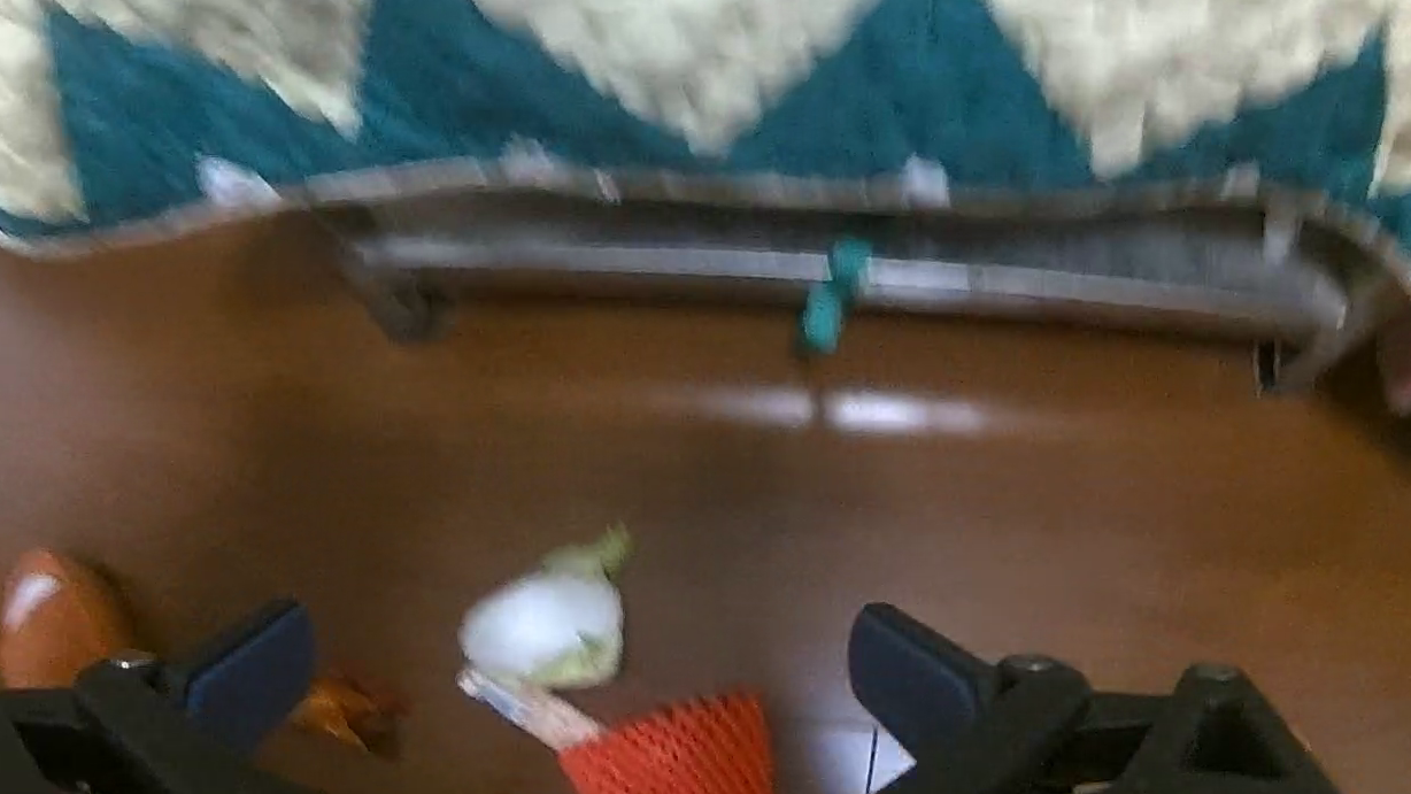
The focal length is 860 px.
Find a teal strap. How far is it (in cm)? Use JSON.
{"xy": [824, 311], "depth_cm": 39.8}
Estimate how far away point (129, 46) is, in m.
0.258
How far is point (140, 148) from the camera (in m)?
0.308
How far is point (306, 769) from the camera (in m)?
0.482
